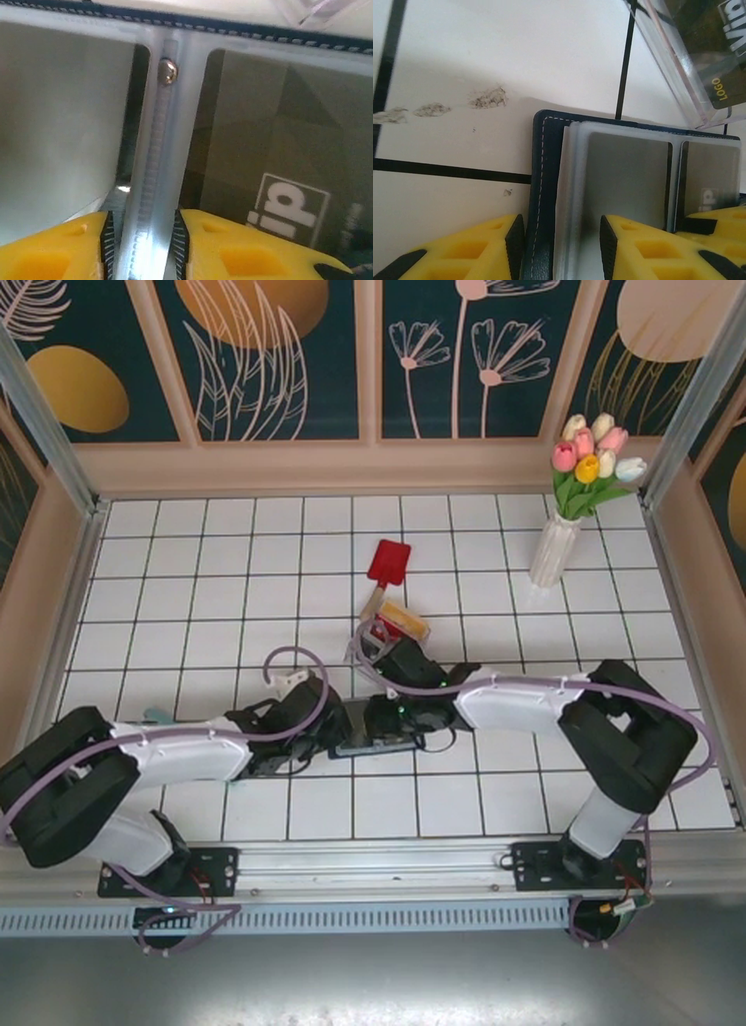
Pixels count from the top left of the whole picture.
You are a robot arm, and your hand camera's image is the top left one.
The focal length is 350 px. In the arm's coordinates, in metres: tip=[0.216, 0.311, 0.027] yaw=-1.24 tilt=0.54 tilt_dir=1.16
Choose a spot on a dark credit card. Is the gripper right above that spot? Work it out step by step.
Dark credit card: at (278, 150)
Spot straight below the gripper: (161, 210)
Gap right in the image: about 0.032 m
Gap up in the image: about 0.021 m
Image right, in the arm's axes = (cos(yaw), sin(yaw)) = (cos(-1.24), sin(-1.24)) = (0.325, -0.946)
Image up, in the arm's axes = (-sin(yaw), cos(yaw)) = (0.946, 0.325)
Move = gap right * image right + gap up * image up = 0.032 * (0.325, -0.946) + 0.021 * (0.946, 0.325) = (0.030, -0.023) m
Target = tip + move = (0.216, 0.311) + (0.030, -0.023) = (0.246, 0.288) m
Distance to move = sqrt(0.030^2 + (-0.023)^2) = 0.038 m
Lined up (within 0.02 m)? 0.038 >= 0.02, so no
